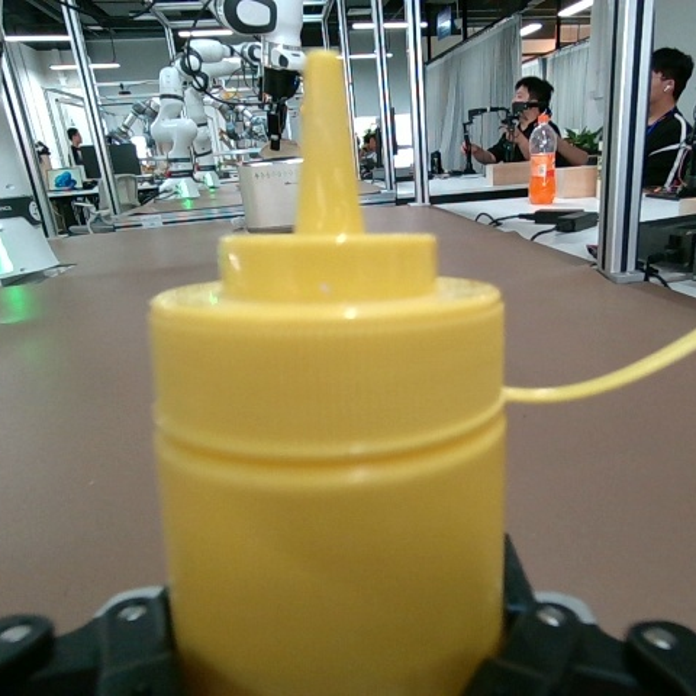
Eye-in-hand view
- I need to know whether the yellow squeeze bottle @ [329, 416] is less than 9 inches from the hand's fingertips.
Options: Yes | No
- Yes
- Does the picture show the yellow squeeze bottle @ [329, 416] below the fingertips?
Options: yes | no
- no
